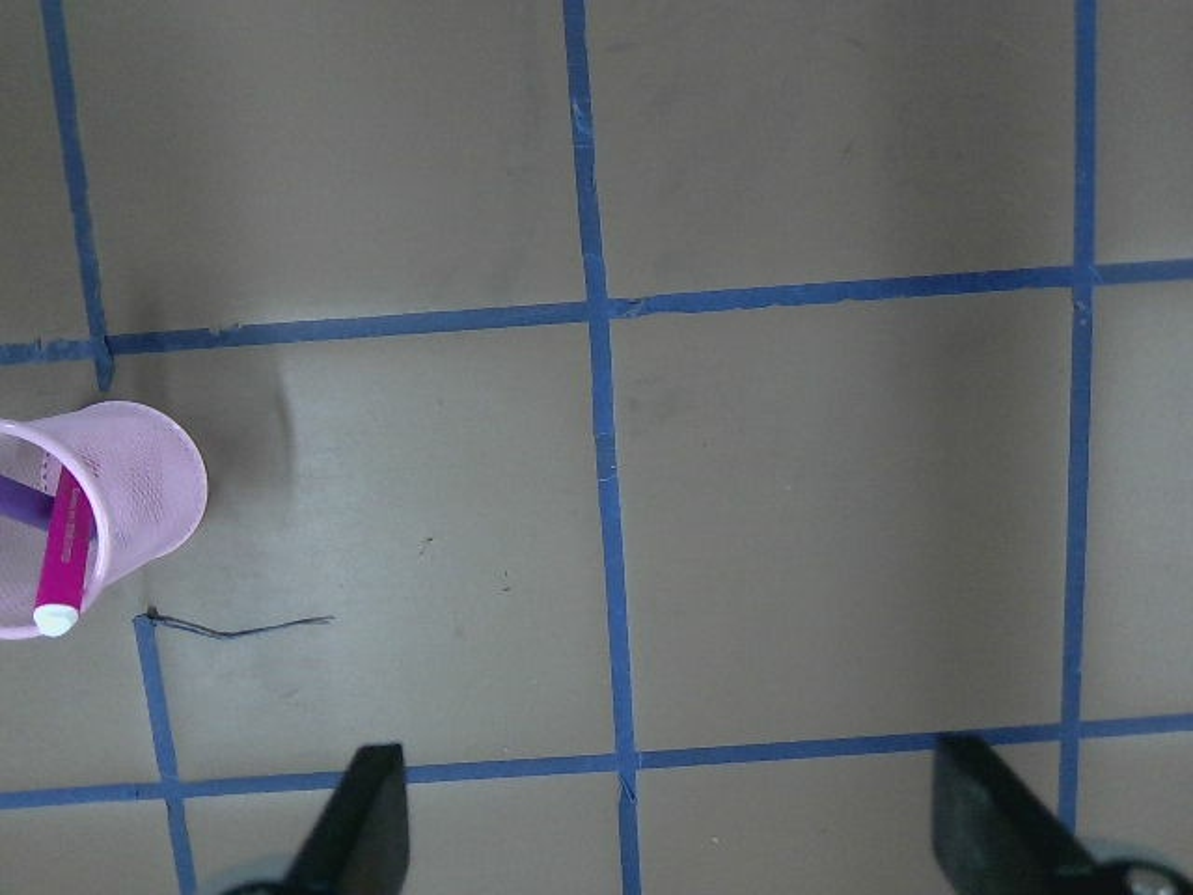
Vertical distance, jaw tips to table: 28.3 centimetres
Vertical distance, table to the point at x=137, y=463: 6.3 centimetres
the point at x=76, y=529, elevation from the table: 7.5 centimetres
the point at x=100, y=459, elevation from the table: 8.4 centimetres
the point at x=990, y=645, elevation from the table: 0.0 centimetres
